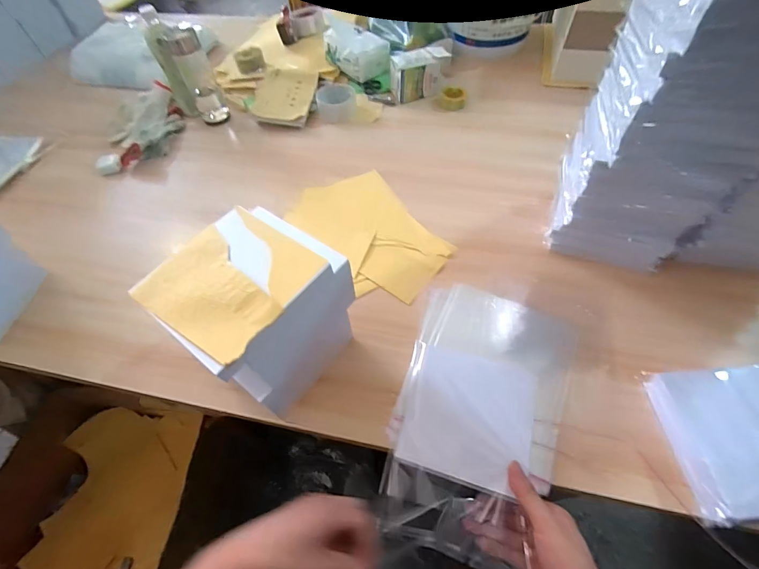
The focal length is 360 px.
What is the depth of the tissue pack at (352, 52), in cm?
92.6
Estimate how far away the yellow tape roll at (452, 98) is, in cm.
86.4
